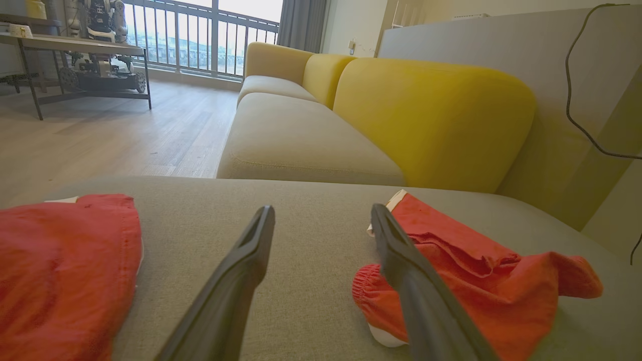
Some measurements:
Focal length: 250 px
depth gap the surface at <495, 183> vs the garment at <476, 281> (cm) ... 55
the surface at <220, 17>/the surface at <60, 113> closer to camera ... surface at <60, 113>
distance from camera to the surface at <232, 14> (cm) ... 322
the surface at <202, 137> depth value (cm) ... 166
